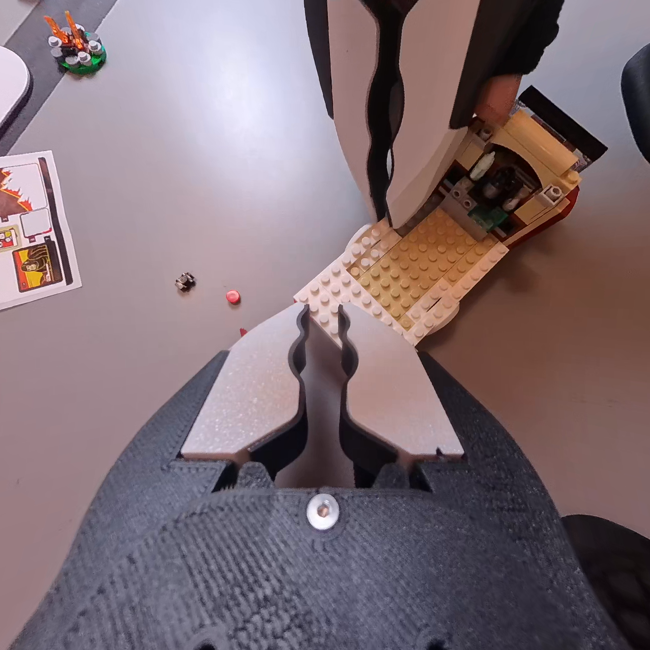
(1) How far away does the surface at (271,273) sit from the point where this was shot? Reply in plain English.
Solution: It's roughly 6.8 inches from the lens.
(2) Quick check: how far is the surface at (71,250) from the surface at (417,290)? Reply in plain English.
Solution: Best guess: 8.2 inches.
(3) How far away does the surface at (71,250) sit from the point where this was shot? Reply in plain English.
Solution: Roughly 6.6 inches from the viewpoint.
